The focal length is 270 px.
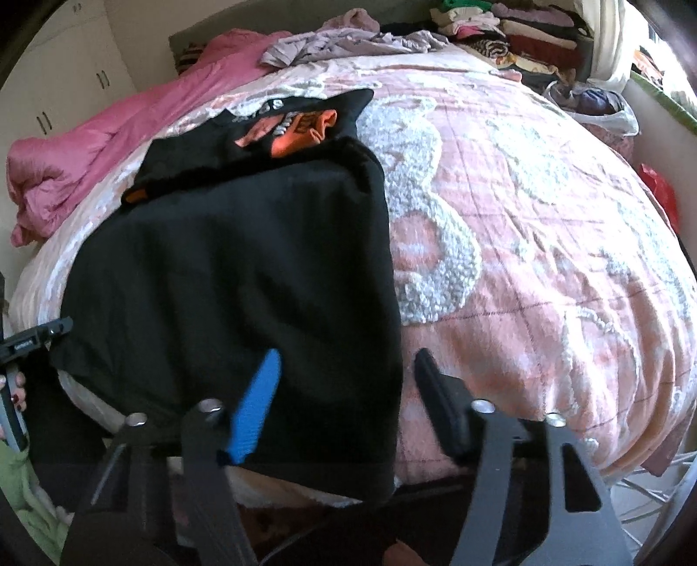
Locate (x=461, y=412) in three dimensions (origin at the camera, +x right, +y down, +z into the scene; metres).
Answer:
(0.035, 0.039, 0.070)

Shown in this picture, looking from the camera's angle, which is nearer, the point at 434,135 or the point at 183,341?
the point at 183,341

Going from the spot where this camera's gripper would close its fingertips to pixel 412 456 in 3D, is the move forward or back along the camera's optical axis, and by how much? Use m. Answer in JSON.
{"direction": "back", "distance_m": 0.026}

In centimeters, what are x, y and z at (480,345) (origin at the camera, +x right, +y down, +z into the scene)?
(6.6, 2.9, 11.9)

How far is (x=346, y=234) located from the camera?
156 millimetres

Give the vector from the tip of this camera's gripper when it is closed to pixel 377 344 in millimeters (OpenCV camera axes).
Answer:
(13, -9, -3)

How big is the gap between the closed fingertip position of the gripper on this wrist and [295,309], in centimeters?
4.1

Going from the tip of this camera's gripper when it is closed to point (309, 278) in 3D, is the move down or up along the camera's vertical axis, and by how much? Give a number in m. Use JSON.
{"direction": "up", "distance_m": 0.041}

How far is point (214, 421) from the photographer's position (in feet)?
0.212

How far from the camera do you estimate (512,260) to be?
5.50 inches

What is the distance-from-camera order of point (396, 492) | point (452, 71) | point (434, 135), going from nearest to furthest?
point (396, 492) < point (434, 135) < point (452, 71)

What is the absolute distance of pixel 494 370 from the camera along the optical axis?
0.366 feet

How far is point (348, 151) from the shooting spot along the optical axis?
0.207 m

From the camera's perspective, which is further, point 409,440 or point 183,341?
point 183,341

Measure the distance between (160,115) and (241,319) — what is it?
102.5 centimetres

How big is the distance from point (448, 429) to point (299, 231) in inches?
5.55

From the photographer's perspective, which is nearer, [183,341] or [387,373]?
[387,373]

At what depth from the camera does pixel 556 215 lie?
15.8 cm

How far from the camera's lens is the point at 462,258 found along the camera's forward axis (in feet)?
0.481

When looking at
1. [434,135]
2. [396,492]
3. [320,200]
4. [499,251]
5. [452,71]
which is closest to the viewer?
[396,492]

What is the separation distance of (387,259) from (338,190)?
0.069 m

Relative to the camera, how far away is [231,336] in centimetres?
14.5

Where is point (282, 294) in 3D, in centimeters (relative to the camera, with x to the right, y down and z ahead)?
(-3.7, 0.4, 15.0)

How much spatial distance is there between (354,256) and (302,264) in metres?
0.031

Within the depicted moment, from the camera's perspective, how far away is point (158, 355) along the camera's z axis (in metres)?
0.149

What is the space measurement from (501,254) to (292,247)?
130 millimetres

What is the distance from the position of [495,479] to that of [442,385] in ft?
0.140
